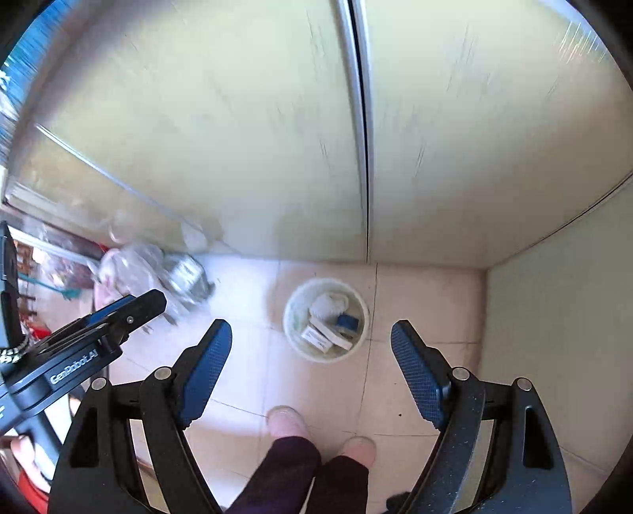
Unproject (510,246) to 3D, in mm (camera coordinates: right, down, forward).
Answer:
(334, -24, 302)

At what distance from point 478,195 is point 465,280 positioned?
45.7cm

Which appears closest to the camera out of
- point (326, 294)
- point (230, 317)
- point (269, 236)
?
point (269, 236)

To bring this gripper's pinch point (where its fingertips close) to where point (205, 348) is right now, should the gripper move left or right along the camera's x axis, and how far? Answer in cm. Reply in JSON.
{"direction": "left", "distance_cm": 4.2}

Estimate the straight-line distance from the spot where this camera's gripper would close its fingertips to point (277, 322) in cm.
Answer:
58.0

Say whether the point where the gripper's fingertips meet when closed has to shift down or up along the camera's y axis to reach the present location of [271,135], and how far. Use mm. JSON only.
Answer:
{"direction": "up", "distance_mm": 130}

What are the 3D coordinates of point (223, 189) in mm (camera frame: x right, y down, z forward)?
(-96, -79, 252)

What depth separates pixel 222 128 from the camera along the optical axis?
0.15m

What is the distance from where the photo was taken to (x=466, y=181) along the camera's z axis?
0.18 m

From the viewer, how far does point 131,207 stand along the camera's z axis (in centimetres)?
29.1

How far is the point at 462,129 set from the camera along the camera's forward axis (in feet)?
0.40

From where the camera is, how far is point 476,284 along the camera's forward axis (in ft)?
1.79

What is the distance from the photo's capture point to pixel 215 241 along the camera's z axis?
0.47 metres

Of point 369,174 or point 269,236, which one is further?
point 269,236

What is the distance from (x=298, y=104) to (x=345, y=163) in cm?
7.3

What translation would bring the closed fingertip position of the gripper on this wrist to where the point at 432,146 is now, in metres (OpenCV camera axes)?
(0.089, -0.121, 0.020)

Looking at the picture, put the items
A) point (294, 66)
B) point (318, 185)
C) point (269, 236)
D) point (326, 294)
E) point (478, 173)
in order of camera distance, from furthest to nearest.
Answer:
point (326, 294) → point (269, 236) → point (318, 185) → point (478, 173) → point (294, 66)

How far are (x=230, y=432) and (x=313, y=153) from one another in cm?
84.5

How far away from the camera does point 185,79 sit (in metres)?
0.10

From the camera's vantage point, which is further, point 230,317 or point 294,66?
point 230,317

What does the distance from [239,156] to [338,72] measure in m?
0.12

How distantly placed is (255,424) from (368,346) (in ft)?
1.44

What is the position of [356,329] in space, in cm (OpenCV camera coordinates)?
(10.5, 15.4, 52.2)

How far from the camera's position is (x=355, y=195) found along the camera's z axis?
0.24 m

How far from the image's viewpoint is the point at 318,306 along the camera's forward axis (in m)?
0.54

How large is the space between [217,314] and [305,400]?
38.3 centimetres
